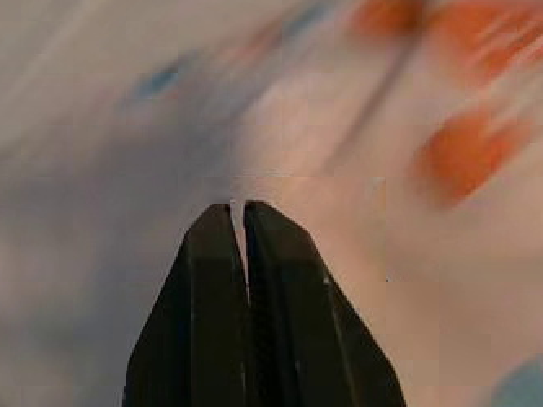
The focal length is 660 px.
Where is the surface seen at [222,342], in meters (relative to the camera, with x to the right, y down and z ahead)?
(-0.006, 0.016, 0.077)

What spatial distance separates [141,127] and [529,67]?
0.379 ft

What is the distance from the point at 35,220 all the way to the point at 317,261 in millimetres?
149

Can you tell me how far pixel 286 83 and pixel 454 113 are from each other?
0.05m

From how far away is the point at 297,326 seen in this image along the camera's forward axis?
7.9cm

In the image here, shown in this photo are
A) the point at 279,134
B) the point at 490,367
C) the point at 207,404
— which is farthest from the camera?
the point at 279,134

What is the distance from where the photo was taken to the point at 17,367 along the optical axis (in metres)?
0.23

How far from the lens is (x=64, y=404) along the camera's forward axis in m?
0.22

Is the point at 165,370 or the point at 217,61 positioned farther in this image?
the point at 217,61

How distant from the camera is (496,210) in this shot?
7.00 inches

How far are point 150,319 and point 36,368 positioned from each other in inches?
6.29

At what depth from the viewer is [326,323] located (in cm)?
8.0

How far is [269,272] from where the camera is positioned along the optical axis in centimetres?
8.7

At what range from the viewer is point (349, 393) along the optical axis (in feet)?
0.24

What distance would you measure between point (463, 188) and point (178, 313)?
118 millimetres

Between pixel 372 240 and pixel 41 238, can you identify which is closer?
pixel 372 240

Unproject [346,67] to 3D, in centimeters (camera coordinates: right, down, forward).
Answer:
(2.2, -4.1, 20.0)

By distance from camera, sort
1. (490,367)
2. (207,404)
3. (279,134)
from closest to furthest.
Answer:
1. (207,404)
2. (490,367)
3. (279,134)

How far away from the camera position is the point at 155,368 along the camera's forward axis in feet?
0.25

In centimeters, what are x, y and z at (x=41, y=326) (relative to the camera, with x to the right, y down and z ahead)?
(-7.8, 4.2, 21.8)

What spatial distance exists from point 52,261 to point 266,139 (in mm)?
81

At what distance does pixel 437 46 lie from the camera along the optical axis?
19.9 centimetres

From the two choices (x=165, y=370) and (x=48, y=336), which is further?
(x=48, y=336)
